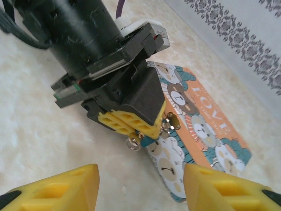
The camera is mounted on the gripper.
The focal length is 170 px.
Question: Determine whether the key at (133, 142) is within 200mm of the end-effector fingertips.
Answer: Yes

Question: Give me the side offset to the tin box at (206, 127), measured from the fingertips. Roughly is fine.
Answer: Right 8cm

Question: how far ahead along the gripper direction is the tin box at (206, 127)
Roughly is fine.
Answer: Roughly 11cm

